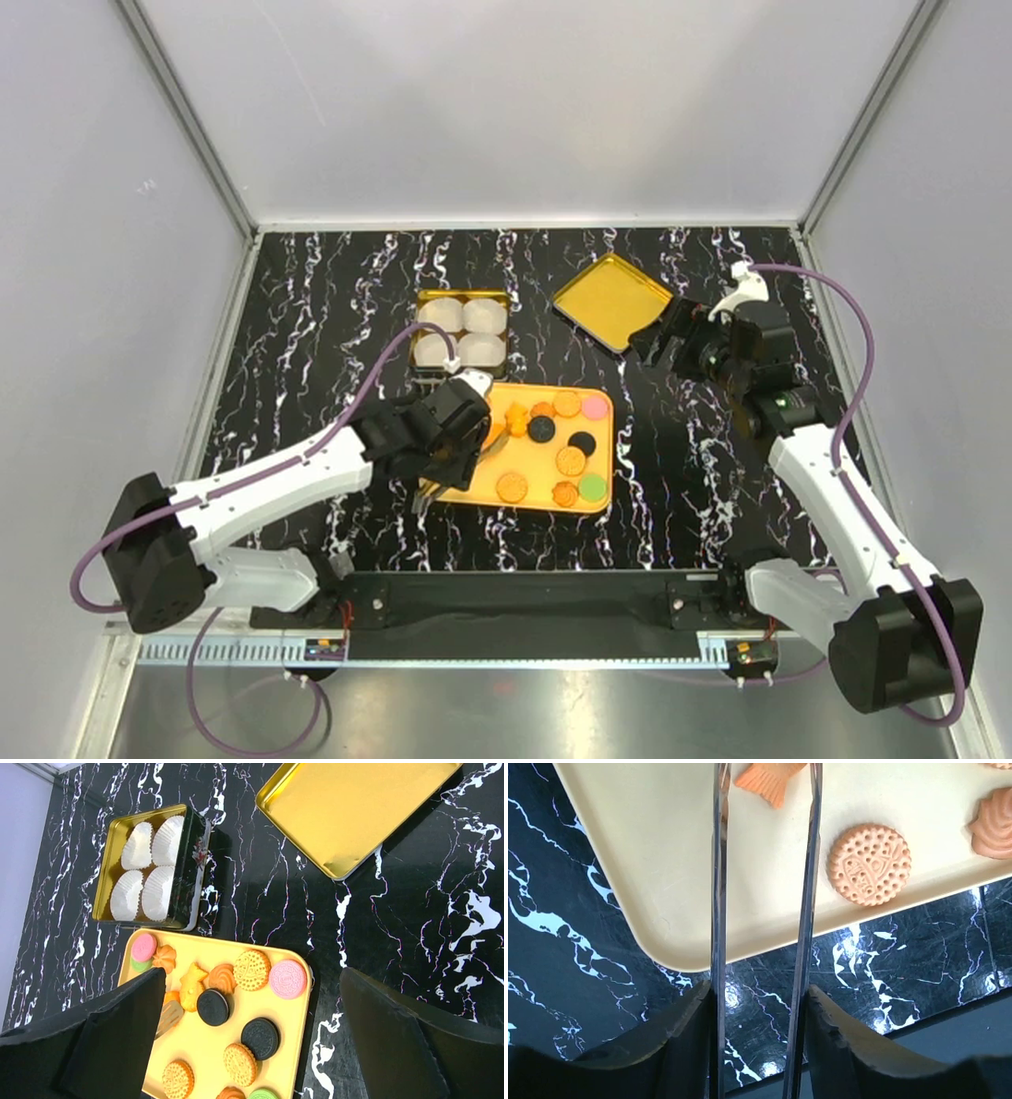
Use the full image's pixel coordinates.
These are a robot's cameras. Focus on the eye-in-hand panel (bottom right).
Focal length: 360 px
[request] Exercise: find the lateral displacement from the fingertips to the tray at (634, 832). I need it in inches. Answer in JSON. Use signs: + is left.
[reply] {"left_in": 2.9}
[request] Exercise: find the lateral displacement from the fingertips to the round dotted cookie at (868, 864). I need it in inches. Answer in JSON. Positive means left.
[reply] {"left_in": -2.5}
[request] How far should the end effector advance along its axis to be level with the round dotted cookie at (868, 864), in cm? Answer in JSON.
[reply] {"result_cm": 9.1}
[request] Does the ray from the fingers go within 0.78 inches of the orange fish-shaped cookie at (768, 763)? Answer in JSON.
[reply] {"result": false}
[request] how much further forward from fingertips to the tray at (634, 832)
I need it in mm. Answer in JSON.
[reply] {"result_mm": 103}
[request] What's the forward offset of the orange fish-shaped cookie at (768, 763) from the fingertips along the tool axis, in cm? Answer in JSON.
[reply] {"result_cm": 11.7}
